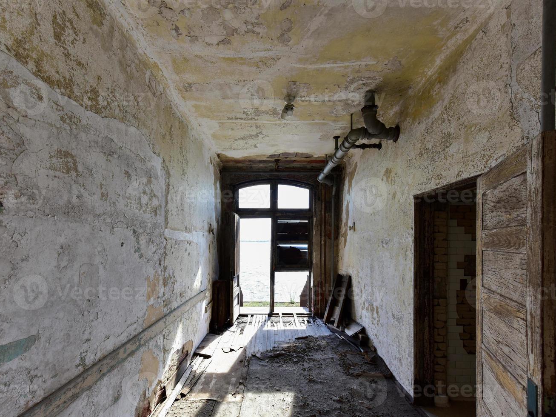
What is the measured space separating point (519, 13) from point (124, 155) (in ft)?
8.14

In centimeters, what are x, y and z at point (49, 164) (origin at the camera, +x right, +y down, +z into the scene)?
(-105, -20, 129)

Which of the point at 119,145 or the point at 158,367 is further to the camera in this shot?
the point at 158,367

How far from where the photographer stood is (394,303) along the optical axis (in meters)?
3.01

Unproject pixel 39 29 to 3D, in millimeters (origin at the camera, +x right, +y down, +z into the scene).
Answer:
(-1052, -791, 1239)

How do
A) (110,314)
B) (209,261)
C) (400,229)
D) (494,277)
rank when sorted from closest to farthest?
(494,277)
(110,314)
(400,229)
(209,261)

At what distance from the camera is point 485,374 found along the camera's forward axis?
1.52 meters

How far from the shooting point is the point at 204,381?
10.7 feet

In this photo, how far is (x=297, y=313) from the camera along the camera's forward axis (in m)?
5.93

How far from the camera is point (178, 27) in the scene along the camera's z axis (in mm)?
1857

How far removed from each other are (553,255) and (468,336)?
2.24 m

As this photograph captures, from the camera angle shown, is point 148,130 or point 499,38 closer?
point 499,38

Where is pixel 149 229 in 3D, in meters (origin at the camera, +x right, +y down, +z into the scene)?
(-1.08, 0.17, 2.34)

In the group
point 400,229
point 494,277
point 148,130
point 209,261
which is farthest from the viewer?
point 209,261

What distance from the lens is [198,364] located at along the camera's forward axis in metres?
3.64

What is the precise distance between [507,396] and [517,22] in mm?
1903

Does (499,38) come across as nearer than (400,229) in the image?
Yes

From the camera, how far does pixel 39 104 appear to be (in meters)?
1.24

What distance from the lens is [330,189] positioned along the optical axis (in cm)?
605

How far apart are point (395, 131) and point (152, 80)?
243 centimetres

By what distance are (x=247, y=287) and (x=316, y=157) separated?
8633 millimetres

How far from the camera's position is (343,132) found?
3.92 m

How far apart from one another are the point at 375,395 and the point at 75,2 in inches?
157
